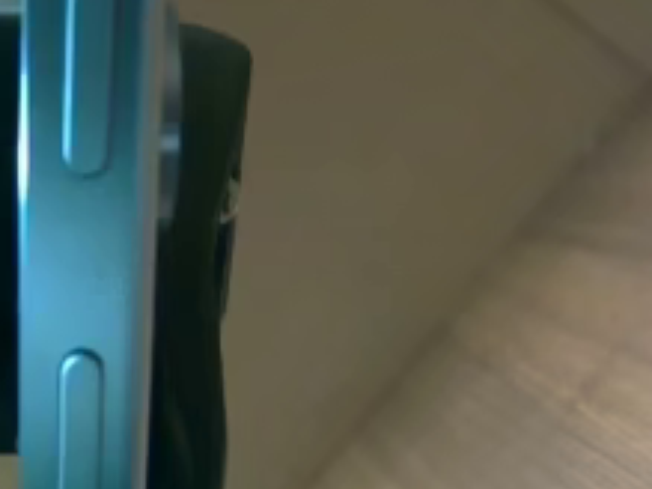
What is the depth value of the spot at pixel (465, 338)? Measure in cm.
roughly 82 centimeters

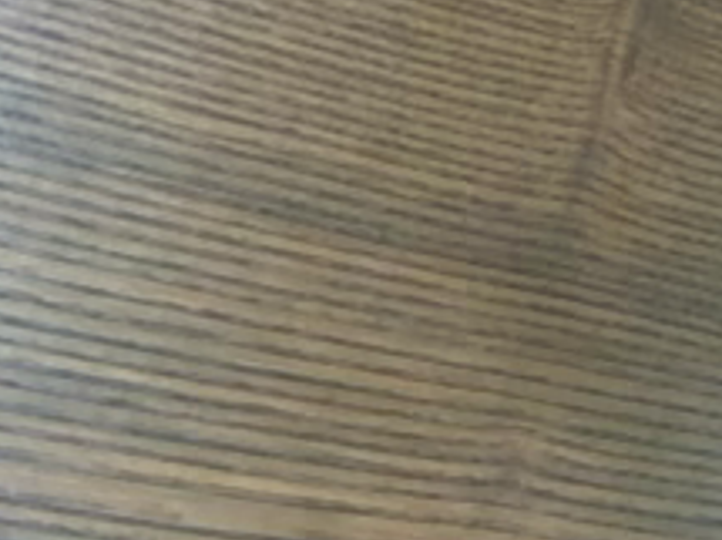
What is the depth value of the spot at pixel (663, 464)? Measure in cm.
roughly 17 centimeters

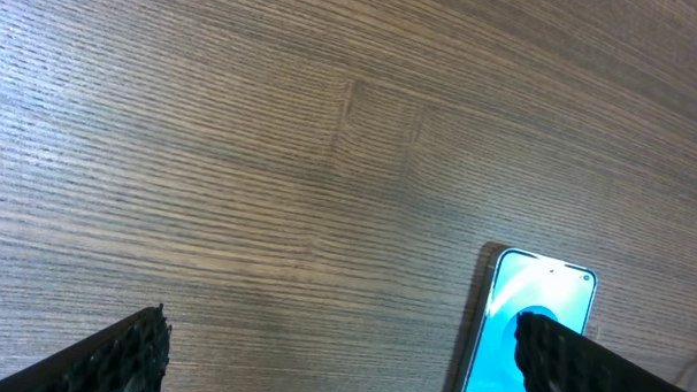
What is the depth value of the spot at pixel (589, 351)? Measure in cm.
roughly 7 centimeters

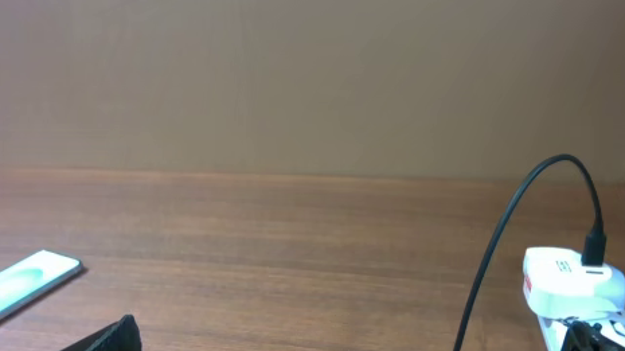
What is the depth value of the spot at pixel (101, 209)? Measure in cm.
roughly 59 centimeters

